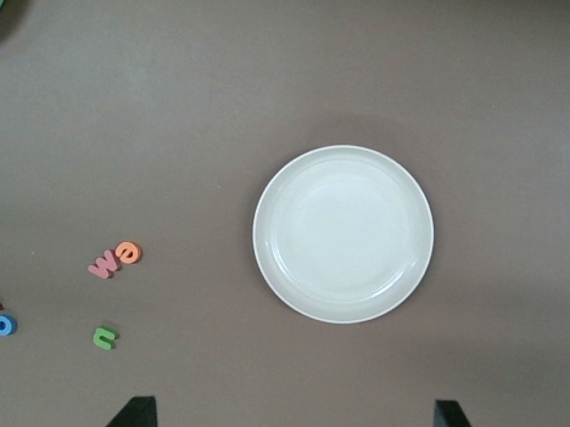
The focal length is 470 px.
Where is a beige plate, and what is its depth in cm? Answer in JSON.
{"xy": [344, 232], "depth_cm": 53.8}
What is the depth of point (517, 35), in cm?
50.5
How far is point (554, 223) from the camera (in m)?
0.532
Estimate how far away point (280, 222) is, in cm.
53.3
